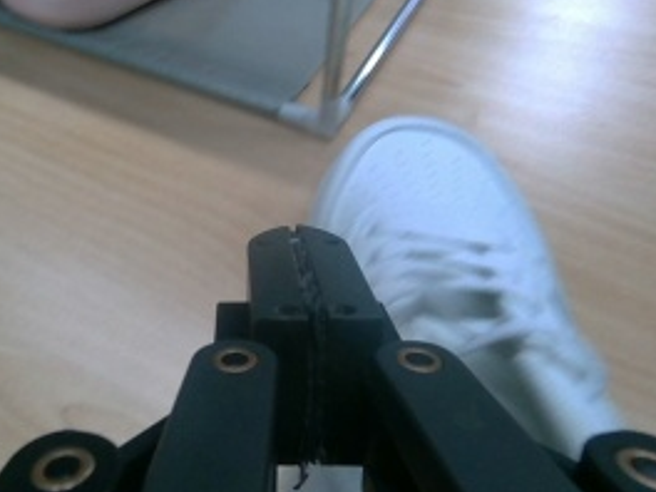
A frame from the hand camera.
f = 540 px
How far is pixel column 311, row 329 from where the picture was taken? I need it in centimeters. 8.0
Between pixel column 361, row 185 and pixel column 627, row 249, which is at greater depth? pixel column 627, row 249
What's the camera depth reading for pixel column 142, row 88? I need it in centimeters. 33.2
